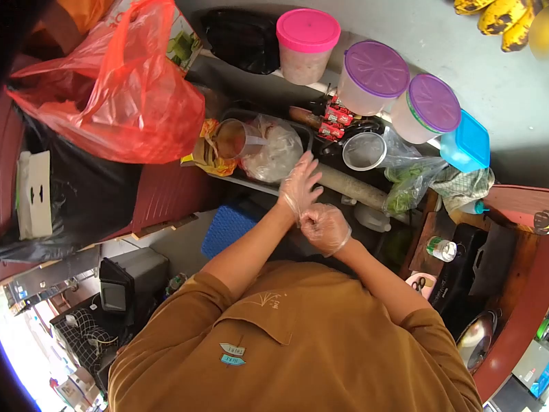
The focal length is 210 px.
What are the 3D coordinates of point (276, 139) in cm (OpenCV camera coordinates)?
(0.4, -24.6, 75.9)

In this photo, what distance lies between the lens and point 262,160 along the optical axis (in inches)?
30.53

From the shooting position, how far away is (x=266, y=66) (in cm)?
43.2

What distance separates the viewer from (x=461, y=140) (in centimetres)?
33.5

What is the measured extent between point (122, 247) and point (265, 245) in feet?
6.24

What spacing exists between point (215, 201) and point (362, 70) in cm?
100.9

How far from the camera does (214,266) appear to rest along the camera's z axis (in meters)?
0.40

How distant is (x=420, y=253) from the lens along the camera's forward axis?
2.061ft

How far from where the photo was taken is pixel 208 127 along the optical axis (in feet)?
2.23

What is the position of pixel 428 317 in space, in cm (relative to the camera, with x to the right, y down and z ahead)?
(27.5, 20.4, 26.9)

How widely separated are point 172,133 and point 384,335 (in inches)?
14.66

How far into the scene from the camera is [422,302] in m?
0.30

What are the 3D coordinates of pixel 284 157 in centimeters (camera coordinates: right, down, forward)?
(3.5, -17.5, 75.0)

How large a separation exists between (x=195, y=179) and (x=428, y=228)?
98.1 centimetres

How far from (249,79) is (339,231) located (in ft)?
2.56

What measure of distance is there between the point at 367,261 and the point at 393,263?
39.86 inches

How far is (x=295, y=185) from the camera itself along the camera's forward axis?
0.43m

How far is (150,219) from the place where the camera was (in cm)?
66.0
